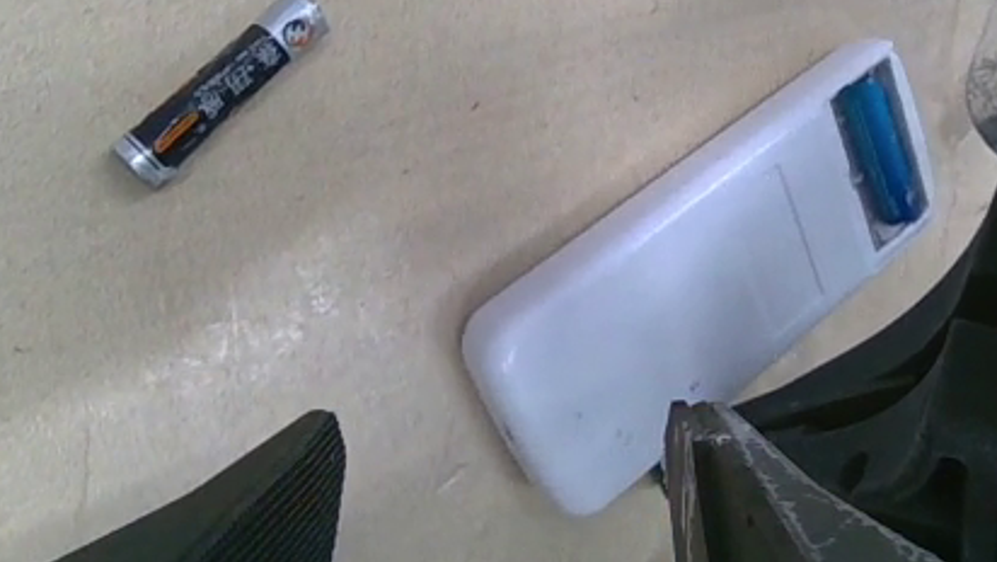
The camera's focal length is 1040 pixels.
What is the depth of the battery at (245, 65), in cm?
17.5
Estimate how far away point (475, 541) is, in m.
0.23
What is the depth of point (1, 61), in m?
0.17
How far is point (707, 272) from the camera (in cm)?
23.5
